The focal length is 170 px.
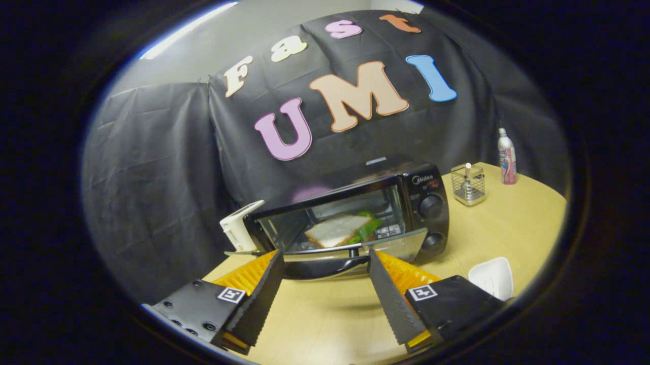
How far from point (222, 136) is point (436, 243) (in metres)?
1.163

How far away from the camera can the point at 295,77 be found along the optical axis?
628 mm

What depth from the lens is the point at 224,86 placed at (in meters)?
0.756

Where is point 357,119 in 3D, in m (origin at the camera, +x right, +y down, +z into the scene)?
(0.118, -0.337, 0.636)

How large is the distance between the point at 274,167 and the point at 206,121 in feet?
2.228

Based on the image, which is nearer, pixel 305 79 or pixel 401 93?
pixel 401 93

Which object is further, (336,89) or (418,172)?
(336,89)

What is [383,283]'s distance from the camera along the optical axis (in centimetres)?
9.2

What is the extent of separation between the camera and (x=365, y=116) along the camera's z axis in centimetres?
62.3

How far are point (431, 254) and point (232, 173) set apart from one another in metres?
1.046

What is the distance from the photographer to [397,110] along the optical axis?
58.0 cm

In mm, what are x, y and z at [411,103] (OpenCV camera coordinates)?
(349, -418, 555)

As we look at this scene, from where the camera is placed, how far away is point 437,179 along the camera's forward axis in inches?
7.25

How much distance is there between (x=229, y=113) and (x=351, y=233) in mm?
1066

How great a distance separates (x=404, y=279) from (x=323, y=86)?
2.619 ft

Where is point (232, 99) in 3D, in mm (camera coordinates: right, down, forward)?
(-612, -657, 770)

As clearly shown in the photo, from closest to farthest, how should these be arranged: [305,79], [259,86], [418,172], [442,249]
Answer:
[418,172] < [442,249] < [305,79] < [259,86]

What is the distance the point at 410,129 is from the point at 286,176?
2.109 ft

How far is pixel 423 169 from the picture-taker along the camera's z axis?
0.616 ft

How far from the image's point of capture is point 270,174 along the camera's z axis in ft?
2.801

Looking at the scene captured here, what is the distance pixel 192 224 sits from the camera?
1.987 ft

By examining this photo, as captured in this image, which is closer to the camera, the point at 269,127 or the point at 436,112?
the point at 436,112

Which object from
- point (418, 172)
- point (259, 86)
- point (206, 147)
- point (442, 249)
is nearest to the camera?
point (418, 172)
